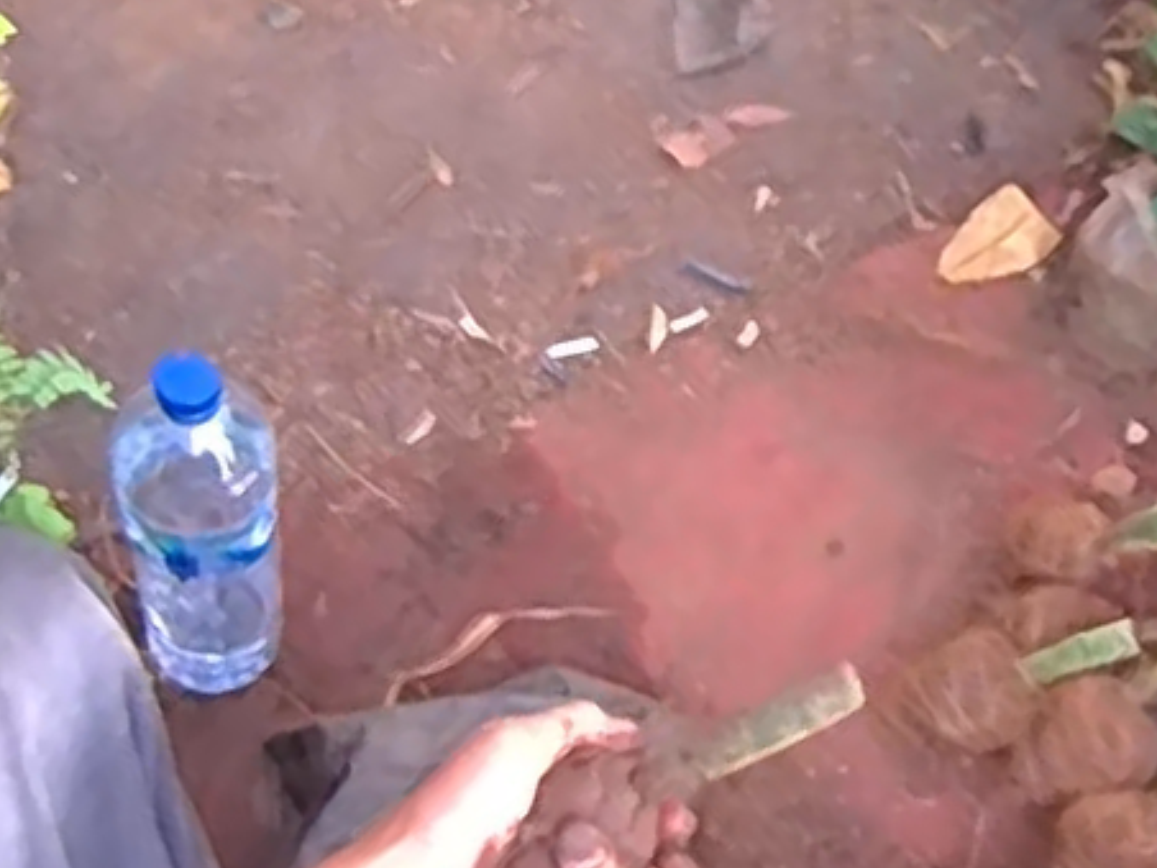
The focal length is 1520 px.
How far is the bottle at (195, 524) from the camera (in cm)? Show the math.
Opposite edges: (191, 351), (204, 696)
True size ≈ 19.6 cm
Size in pixels = √((204 − 191)² + (696 − 351)²) = 345 px
Distance from the camera = focal length × true size ÷ size in pixels = 1520 × 19.6 ÷ 345 = 86.4 cm
